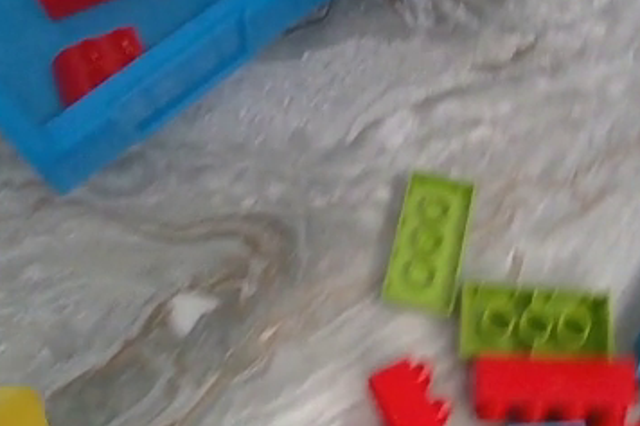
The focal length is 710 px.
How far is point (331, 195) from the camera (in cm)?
34.2
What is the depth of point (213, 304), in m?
0.318
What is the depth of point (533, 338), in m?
0.295
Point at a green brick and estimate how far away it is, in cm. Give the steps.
Location: (425, 259)
Edges: (416, 308), (443, 178)
Size in the image = √((443 - 416)² + (308 - 178)²) = 133 px
Actual size ≈ 6.4 cm
Distance from the camera = focal length · actual size / size in the image = 710 · 6.4 / 133 = 34.2 cm
